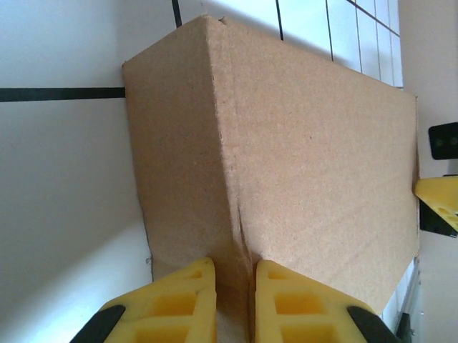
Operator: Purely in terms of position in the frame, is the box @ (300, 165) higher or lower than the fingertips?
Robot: higher
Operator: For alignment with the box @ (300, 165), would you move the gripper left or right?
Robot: right
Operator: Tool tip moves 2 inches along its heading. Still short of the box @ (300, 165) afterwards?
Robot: nope
